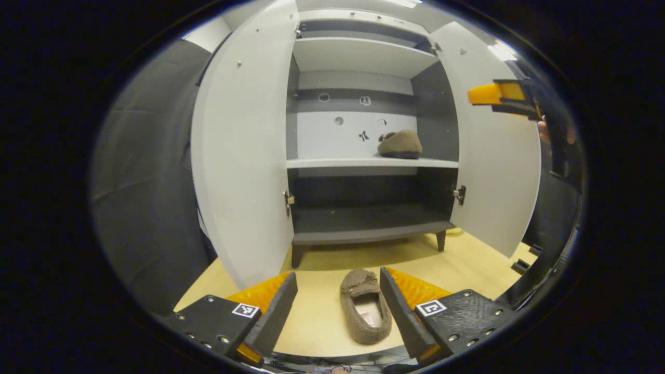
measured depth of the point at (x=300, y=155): 64.5 centimeters.
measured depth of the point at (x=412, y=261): 39.8 centimeters.
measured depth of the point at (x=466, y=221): 32.7 centimeters.
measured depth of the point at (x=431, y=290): 8.6 centimeters.
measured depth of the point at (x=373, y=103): 61.1 centimeters.
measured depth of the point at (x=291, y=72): 39.2 centimeters.
